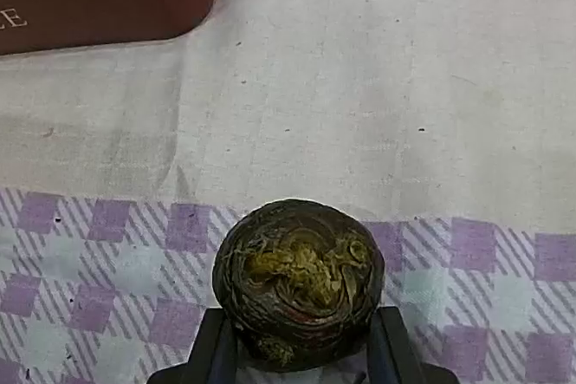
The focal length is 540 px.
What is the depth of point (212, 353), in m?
0.10
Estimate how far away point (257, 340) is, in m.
0.11
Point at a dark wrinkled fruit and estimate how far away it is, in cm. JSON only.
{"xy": [295, 272], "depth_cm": 11.1}
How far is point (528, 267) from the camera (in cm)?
12.8
